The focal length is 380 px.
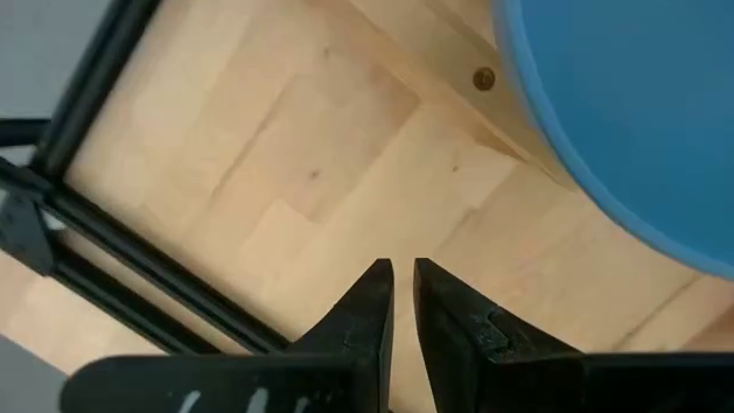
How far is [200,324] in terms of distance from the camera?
36.6cm

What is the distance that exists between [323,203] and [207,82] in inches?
5.43

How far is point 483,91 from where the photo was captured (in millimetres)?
141

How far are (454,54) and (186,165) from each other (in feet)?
0.890

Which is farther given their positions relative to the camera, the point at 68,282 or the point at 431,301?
the point at 68,282

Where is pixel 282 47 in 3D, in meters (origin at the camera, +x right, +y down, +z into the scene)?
(-0.066, -0.126, 0.300)

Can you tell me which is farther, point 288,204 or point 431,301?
point 288,204

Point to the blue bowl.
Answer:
[649, 125]

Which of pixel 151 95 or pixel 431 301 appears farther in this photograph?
pixel 151 95

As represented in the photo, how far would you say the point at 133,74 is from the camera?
314 mm

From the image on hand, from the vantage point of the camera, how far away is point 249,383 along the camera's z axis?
0.111 feet

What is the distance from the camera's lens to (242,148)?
12.72 inches

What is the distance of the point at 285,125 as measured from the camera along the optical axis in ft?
1.035

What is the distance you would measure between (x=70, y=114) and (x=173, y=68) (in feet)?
0.308

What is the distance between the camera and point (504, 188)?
316 millimetres

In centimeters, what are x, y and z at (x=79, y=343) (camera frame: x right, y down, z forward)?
(-29.0, 13.8, 37.9)

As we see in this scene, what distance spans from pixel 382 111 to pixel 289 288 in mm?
182

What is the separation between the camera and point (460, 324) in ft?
0.214
